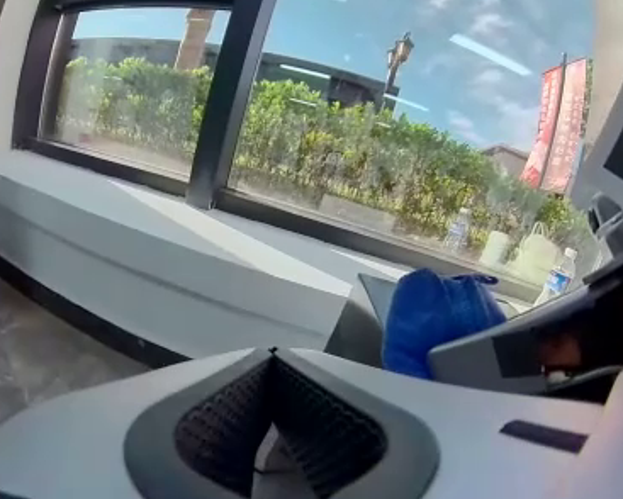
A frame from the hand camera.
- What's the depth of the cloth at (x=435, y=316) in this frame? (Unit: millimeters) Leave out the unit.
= 157
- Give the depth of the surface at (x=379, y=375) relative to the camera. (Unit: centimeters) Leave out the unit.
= 8.8
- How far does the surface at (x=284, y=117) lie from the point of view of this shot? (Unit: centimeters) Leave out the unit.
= 71.9
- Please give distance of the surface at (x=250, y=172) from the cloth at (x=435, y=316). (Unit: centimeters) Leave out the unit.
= 73.0
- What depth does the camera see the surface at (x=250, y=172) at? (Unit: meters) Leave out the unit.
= 0.772
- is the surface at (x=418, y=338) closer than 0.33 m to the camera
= yes
